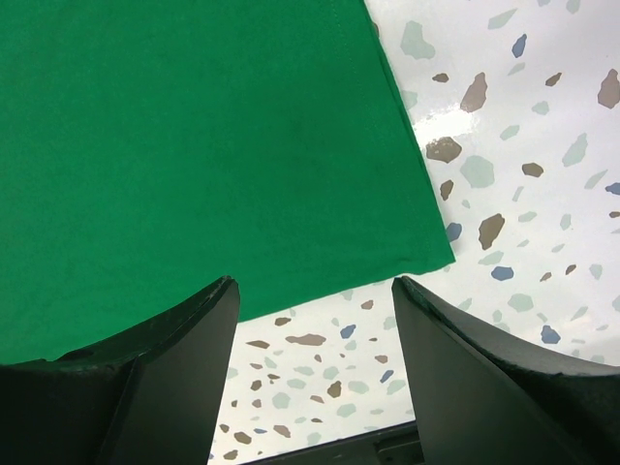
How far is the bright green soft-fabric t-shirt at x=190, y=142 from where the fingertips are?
~13.7 centimetres

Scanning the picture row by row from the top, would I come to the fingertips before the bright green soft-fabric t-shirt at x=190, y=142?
no

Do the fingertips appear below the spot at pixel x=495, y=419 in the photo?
no

